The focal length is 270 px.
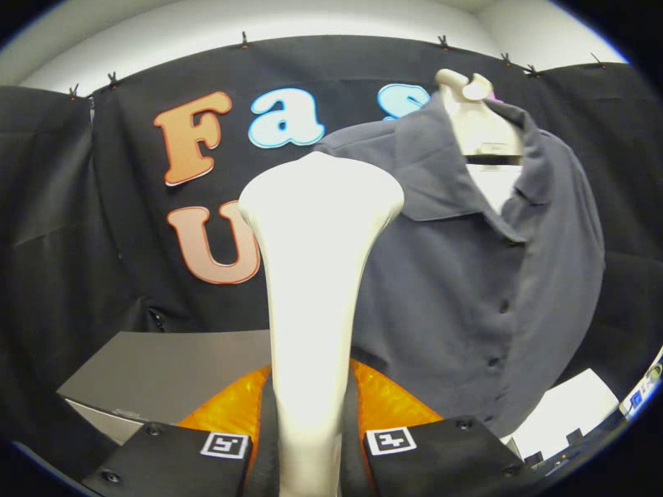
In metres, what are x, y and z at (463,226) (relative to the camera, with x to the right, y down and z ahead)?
(0.143, -0.027, 0.268)

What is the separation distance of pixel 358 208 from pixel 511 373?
0.392 meters

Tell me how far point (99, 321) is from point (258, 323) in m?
0.619

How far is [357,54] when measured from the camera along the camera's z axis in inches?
29.94

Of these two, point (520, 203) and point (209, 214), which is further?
point (209, 214)

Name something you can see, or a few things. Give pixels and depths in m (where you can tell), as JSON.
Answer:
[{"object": "white sheet", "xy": [571, 412]}, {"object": "grey desk", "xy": [160, 370], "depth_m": 0.400}, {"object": "dark grey button-up shirt", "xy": [484, 275], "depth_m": 0.279}, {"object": "garment steamer", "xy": [313, 275], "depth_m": 0.111}, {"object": "pale hanger", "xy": [476, 122]}]

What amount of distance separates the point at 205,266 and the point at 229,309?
0.690 ft

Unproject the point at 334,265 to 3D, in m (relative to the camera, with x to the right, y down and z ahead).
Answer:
(0.001, 0.008, 0.114)

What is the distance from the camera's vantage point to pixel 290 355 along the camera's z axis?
105 millimetres

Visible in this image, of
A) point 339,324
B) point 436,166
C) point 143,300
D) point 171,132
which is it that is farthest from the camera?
point 143,300

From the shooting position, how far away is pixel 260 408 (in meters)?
0.085

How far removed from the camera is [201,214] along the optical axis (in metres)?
0.855

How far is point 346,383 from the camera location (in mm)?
107

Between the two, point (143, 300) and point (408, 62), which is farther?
point (143, 300)

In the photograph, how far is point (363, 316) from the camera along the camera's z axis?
253 millimetres

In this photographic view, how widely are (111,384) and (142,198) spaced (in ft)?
2.608

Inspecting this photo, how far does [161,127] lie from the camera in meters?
0.746

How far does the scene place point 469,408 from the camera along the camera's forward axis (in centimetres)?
30.3
